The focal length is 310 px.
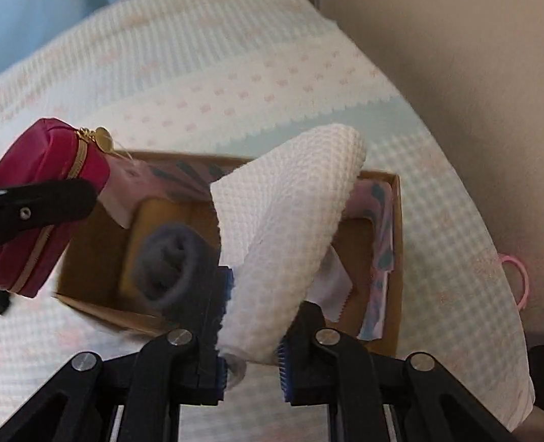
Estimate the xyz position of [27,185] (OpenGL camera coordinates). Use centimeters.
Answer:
(-10.8, 1.4, -10.7)

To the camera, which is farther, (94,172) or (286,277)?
(94,172)

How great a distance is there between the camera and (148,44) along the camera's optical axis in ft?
1.546

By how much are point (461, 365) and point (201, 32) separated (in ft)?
2.051

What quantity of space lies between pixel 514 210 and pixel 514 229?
0.031m

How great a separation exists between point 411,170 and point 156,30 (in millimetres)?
506

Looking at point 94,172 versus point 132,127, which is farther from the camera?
point 132,127

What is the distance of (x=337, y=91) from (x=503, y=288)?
342mm

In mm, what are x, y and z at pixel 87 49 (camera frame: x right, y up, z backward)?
(-366, 339, -475)

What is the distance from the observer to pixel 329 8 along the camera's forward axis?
0.674 m

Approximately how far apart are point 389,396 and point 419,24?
1.865ft

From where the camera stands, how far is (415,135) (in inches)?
14.62

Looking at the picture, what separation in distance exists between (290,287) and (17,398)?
45.8 centimetres

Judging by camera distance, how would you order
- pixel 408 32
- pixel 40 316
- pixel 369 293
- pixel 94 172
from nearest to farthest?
pixel 94 172 → pixel 369 293 → pixel 40 316 → pixel 408 32

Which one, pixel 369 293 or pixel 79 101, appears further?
pixel 79 101

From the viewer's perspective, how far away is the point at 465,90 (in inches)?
15.56

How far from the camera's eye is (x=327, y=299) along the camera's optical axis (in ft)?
0.966

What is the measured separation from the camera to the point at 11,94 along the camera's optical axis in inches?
18.18

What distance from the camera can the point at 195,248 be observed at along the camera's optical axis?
27.3 cm

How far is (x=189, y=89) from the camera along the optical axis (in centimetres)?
42.1

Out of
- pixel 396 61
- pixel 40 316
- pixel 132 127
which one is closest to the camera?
pixel 40 316

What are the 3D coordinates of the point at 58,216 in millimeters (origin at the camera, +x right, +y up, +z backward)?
(-98, 0, -120)

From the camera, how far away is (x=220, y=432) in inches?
10.20
